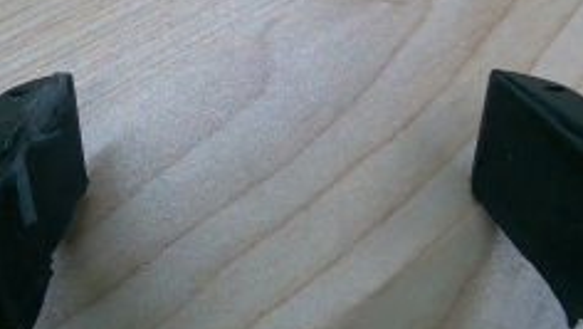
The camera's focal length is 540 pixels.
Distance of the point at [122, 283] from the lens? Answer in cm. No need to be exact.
I'd estimate 10 cm.
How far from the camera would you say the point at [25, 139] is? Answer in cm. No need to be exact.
It's about 7 cm away.
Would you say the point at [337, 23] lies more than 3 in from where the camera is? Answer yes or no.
Yes.
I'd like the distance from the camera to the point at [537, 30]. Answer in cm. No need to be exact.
About 12 cm.
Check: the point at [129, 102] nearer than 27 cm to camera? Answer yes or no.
Yes.
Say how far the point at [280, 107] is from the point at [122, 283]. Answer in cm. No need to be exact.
5 cm
